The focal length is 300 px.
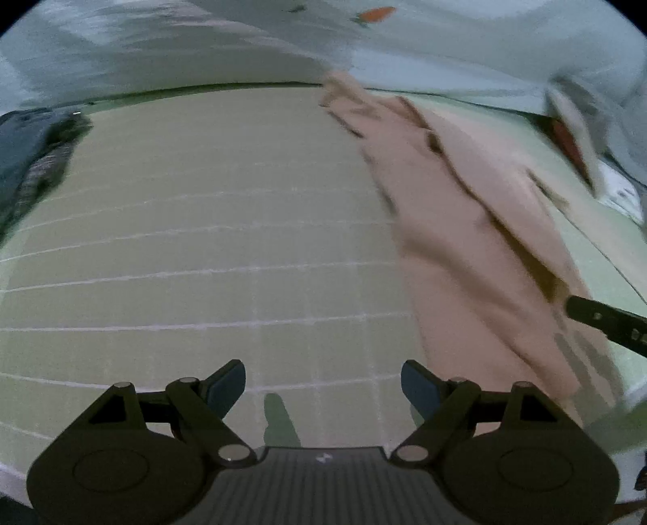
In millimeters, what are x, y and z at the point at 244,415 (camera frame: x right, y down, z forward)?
(-53, 78, 176)

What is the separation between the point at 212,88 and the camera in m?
0.421

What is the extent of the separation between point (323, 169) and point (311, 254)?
0.119 m

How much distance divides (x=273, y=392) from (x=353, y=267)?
0.117 metres

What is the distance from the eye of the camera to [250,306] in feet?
0.710

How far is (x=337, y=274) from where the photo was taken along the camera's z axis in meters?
0.238

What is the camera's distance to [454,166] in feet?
0.987

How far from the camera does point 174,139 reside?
32.6cm

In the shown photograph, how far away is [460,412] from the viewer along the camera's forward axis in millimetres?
76

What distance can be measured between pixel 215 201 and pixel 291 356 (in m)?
0.170

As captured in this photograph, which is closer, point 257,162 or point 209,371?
point 209,371

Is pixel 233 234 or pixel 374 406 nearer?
pixel 374 406

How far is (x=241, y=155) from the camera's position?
31.0cm

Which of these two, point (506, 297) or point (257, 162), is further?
point (257, 162)

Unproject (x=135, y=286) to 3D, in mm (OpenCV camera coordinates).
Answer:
(-158, -5, 213)

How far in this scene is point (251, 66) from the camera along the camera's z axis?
389 millimetres

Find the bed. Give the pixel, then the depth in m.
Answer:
[201,241], 0.243 m

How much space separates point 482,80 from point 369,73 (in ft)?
0.836
